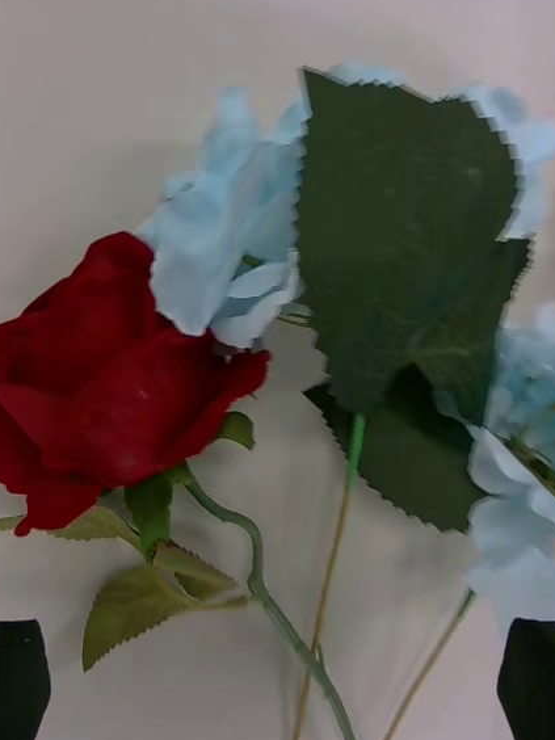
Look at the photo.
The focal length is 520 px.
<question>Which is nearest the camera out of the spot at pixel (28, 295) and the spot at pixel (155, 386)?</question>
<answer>The spot at pixel (155, 386).</answer>
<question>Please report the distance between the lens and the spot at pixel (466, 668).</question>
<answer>0.305 meters.</answer>
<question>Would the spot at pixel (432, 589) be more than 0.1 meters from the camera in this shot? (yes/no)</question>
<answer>Yes.</answer>
